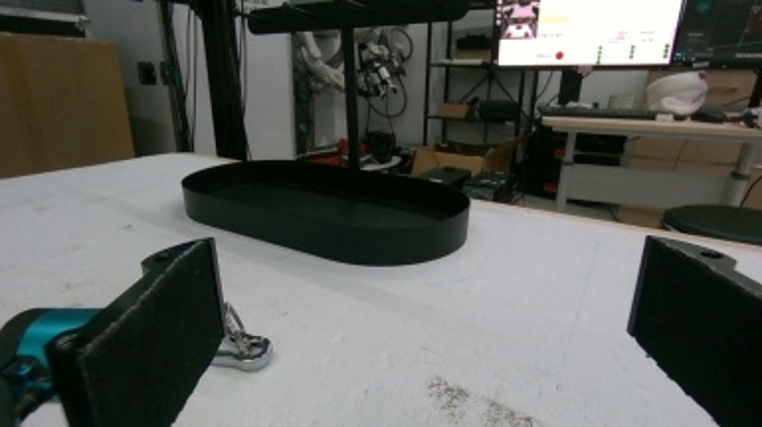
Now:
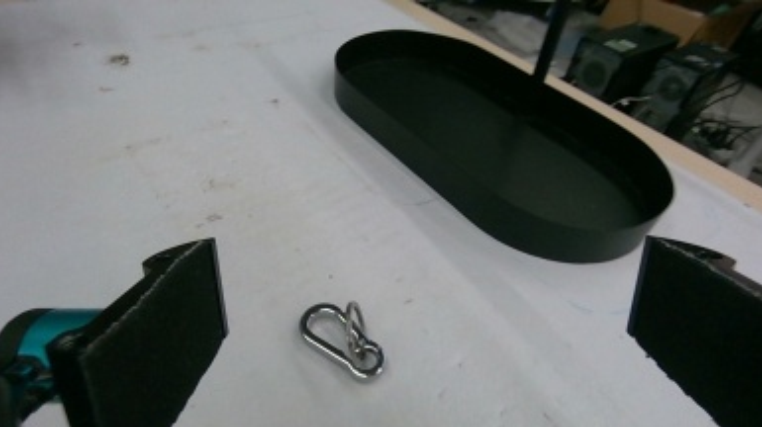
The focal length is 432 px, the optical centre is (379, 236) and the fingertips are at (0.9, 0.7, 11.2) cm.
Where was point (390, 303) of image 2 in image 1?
[268, 318]
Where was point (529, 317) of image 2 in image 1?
[393, 299]
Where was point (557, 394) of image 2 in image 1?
[428, 334]
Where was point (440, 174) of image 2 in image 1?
[292, 232]
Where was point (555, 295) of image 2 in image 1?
[409, 283]
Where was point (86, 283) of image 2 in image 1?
out of view
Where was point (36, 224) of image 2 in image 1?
out of view
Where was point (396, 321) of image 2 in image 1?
[277, 327]
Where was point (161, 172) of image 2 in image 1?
[6, 290]
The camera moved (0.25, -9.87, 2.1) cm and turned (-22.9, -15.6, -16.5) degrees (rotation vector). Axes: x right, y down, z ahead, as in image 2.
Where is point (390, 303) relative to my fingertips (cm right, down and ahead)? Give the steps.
Match in image 1: (268, 318)
Lens distortion: small
With the camera's turn undone = (268, 318) rotated by (22.9, 15.6, 16.5) degrees = (394, 127)
Parallax in y = 127 - 303 = -176 px
Pixels from centre = 127 - 236 = -109 px
Depth = (focal length * move down - pixels from centre * move ahead) / parallax = (432 * (-9.87) - (-109) * 2.1) / (-176) = (-4263.84 - (-228.9)) / (-176) = -4034.94 / (-176) = 22.9 cm
Right of the camera = (x - centre x) * depth / focal length = (390 - 379) * 22.9 / 432 = 0.6 cm
Down from the camera = (y - centre y) * depth / focal length = (303 - 236) * 22.9 / 432 = 3.6 cm
From the fingertips = (right, down, depth) - fingertips = (0.6, 3.6, 22.9) - (0.9, 0.7, 11.2) = (-0.3, 2.9, 11.7) cm
Between the fingers? no
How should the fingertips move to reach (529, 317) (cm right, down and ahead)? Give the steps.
Match in image 1: (393, 299)
Lens distortion: small
With the camera's turn undone = (393, 299) rotated by (22.9, 15.6, 16.5) degrees = (522, 143)
Parallax in y = 143 - 317 = -174 px
Pixels from centre = 143 - 236 = -93 px
Depth = (focal length * move down - pixels from centre * move ahead) / parallax = (432 * (-9.87) - (-93) * 2.1) / (-174) = (-4263.84 - (-195.3)) / (-174) = -4068.54 / (-174) = 23.4 cm
Right of the camera = (x - centre x) * depth / focal length = (529 - 379) * 23.4 / 432 = 8.1 cm
Down from the camera = (y - centre y) * depth / focal length = (317 - 236) * 23.4 / 432 = 4.4 cm
From the fingertips = (right, down, depth) - fingertips = (8.1, 4.4, 23.4) - (0.9, 0.7, 11.2) = (7.2, 3.7, 12.2) cm
Between the fingers? no
